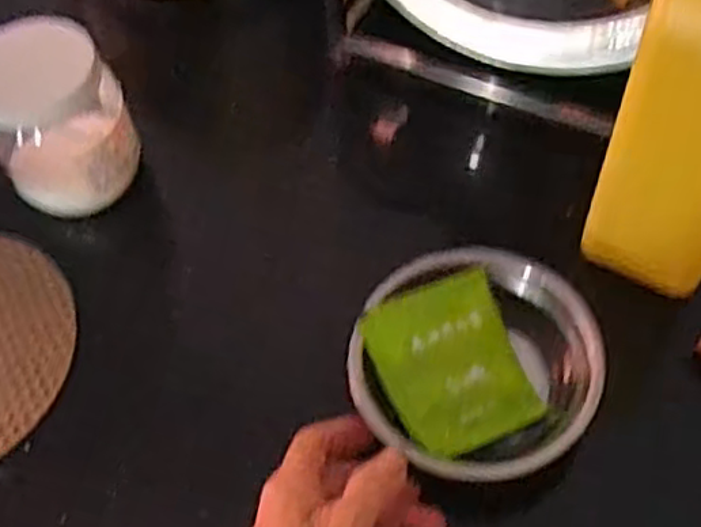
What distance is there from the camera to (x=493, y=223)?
742mm

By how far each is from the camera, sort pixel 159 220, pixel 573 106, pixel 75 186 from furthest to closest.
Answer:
pixel 159 220
pixel 573 106
pixel 75 186

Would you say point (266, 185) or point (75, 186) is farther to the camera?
point (266, 185)

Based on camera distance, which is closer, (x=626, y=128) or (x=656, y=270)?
(x=626, y=128)

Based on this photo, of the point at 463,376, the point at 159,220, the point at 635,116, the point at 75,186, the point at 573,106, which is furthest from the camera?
the point at 159,220

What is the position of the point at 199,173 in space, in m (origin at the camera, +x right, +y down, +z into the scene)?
(-0.122, -0.073, 0.688)

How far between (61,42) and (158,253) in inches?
9.58

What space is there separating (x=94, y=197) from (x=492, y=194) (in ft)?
1.160

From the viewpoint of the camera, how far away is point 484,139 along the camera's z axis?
72.5 centimetres

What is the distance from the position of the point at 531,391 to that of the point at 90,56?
0.311m

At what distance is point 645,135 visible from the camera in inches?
16.06

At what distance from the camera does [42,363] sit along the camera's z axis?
0.494m

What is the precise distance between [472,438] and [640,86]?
0.631 ft

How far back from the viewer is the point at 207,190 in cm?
69.4

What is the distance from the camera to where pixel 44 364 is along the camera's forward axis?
19.44 inches

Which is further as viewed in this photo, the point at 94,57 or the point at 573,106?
the point at 573,106

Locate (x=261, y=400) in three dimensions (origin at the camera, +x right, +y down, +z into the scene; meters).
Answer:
(-0.079, 0.121, 0.757)

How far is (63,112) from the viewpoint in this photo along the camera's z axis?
503 mm

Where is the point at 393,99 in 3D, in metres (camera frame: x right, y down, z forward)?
(0.036, -0.137, 0.715)

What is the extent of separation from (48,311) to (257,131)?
251 mm

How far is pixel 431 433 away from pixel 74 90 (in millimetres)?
279

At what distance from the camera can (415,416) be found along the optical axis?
436 mm

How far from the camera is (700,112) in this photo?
1.229 ft
